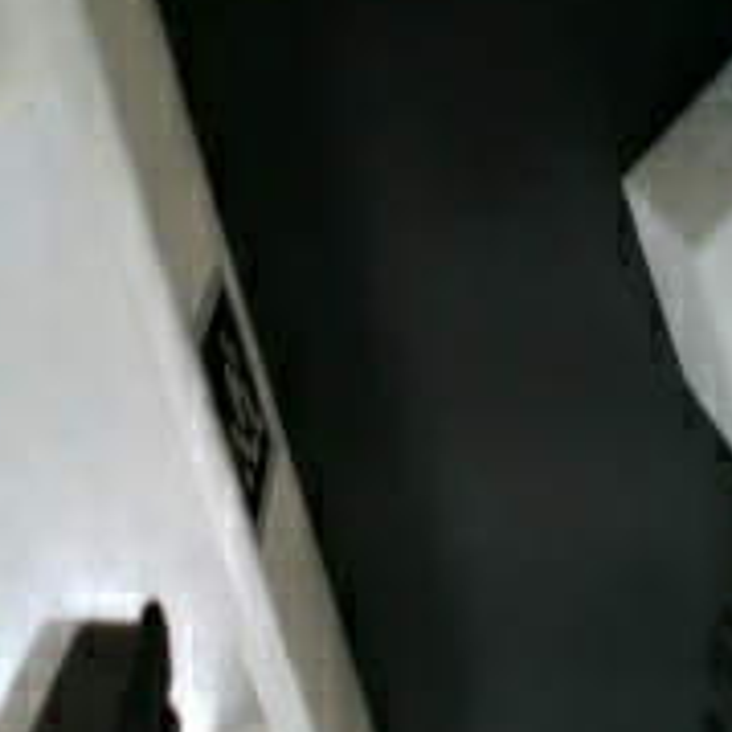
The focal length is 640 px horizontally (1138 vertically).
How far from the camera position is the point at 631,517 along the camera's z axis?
0.460ft

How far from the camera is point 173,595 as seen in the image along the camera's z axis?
14.0 centimetres

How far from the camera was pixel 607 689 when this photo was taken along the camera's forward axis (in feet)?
0.49

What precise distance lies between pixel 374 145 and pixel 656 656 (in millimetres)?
93

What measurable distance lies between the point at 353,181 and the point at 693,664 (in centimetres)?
10.1

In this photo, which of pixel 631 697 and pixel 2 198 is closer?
pixel 2 198

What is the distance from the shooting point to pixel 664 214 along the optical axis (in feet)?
0.36

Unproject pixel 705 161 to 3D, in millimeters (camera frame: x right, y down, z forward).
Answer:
(59, -20, 110)

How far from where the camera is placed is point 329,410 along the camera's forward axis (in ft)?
0.44

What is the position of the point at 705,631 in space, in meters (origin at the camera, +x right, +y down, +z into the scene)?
(0.078, 0.034, 0.146)

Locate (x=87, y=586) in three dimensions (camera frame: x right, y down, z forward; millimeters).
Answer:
(-58, 26, 139)

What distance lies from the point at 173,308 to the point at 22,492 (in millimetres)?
57

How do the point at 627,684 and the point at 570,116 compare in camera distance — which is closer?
the point at 570,116

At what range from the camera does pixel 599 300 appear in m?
0.13

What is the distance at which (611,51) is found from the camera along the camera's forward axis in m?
0.12

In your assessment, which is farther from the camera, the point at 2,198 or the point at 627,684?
the point at 627,684

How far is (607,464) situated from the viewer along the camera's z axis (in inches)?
5.42

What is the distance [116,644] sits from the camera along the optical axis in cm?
7.8

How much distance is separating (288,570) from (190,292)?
3.5cm

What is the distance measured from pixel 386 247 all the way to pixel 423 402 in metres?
0.02
